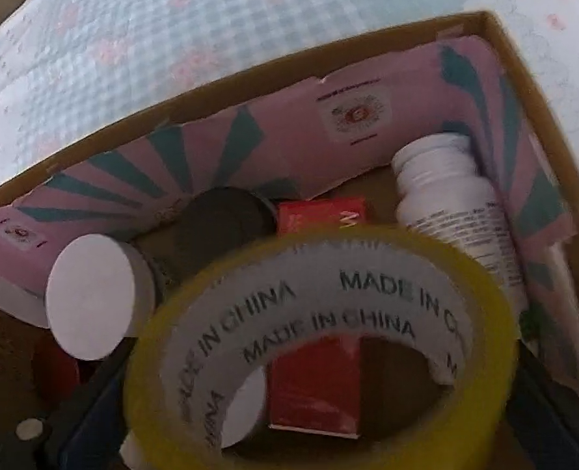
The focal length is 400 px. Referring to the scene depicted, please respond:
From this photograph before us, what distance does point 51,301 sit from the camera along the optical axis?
19.9cm

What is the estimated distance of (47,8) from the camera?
42.2 cm

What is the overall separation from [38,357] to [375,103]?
258 millimetres

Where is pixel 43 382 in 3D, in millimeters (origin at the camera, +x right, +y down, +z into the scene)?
(-168, 99, 219)

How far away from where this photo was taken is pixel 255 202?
0.186 metres

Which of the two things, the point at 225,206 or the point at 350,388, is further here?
the point at 225,206

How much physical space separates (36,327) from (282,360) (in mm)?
188

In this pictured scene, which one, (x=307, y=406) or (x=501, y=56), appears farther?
(x=307, y=406)

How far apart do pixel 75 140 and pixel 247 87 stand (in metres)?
0.244

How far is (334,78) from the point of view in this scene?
0.450 ft

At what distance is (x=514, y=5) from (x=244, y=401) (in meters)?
0.286

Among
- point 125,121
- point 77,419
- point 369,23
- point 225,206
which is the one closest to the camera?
point 77,419

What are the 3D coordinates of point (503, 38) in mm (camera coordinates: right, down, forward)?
(71, -67, 108)

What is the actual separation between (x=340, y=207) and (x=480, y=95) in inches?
3.05

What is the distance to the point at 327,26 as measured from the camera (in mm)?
246

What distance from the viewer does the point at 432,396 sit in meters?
0.176

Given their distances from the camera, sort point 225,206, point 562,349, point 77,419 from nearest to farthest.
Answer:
point 77,419 < point 562,349 < point 225,206

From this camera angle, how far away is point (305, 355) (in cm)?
16.2

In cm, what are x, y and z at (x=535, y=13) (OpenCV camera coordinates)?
(16.1, -14.8, 19.8)

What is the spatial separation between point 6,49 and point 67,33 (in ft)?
0.632

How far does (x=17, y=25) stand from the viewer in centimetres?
45.7

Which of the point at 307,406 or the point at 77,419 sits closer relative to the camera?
the point at 77,419

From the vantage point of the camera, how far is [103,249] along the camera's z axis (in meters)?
0.196
